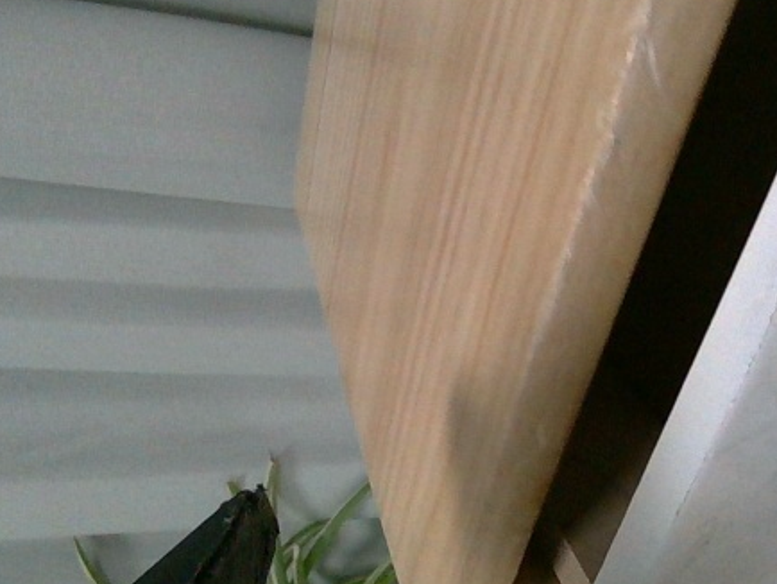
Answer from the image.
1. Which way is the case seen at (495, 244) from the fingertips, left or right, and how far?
left: 5 mm
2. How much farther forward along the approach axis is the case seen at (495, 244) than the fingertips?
36 mm
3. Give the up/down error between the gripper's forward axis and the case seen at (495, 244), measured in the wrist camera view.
up: 20 mm
